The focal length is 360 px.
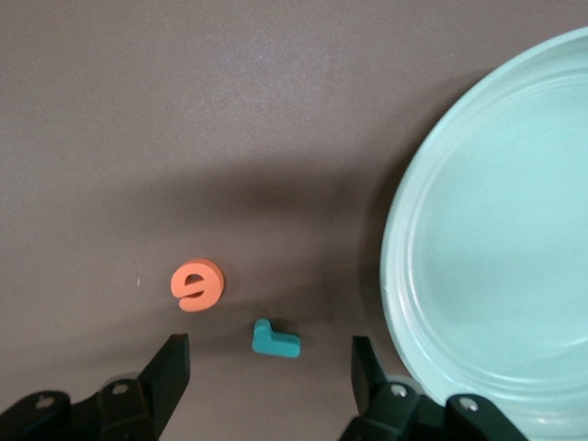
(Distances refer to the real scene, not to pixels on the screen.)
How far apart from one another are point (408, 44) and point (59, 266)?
20.5 centimetres

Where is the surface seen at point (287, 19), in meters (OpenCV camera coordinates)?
(-0.004, -0.092, 0.160)

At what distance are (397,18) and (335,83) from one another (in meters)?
0.039

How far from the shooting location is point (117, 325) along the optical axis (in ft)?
0.625

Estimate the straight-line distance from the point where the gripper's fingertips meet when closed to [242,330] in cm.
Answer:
3.4

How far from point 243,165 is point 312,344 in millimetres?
103

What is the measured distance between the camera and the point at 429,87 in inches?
6.58

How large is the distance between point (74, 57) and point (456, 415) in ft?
0.676

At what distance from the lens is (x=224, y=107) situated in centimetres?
16.8

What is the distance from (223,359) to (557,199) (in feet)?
0.634

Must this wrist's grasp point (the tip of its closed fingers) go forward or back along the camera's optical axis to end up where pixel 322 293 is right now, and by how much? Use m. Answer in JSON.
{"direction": "forward", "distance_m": 0.024}

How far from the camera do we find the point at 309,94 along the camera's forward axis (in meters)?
0.167

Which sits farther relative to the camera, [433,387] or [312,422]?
[312,422]

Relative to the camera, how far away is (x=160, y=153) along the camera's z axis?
17.2 centimetres

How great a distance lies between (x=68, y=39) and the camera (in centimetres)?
16.1

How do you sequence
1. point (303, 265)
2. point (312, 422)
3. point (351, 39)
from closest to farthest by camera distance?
point (351, 39)
point (303, 265)
point (312, 422)

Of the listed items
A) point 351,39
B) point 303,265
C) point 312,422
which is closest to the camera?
point 351,39

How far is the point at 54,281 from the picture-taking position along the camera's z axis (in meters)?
0.185

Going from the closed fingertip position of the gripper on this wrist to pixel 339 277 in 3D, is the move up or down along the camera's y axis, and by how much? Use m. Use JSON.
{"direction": "up", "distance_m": 0.030}

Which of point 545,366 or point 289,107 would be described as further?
point 545,366

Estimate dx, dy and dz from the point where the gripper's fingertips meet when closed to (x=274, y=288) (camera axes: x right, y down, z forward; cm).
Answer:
(-0.1, -2.4, 2.4)

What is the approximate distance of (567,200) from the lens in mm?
177

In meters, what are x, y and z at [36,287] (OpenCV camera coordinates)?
(-0.137, 0.034, 0.185)

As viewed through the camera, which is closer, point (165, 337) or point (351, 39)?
point (351, 39)

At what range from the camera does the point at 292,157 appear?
0.568 feet

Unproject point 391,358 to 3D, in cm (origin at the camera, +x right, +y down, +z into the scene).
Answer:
(5.3, 7.6, 19.7)

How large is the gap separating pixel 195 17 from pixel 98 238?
0.383 ft
